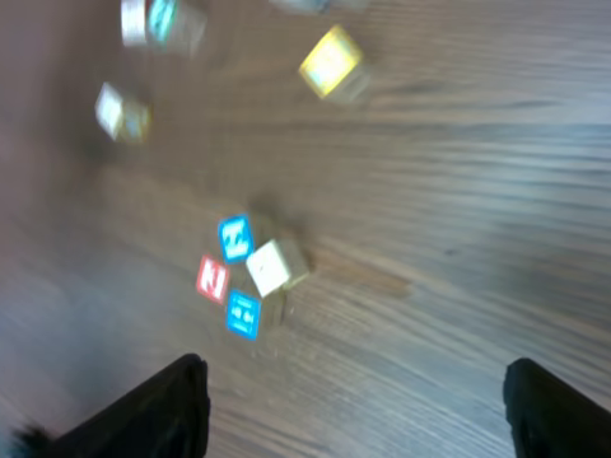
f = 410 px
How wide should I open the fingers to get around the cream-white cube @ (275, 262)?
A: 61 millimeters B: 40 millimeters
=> B
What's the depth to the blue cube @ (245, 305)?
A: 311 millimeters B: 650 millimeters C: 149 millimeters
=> A
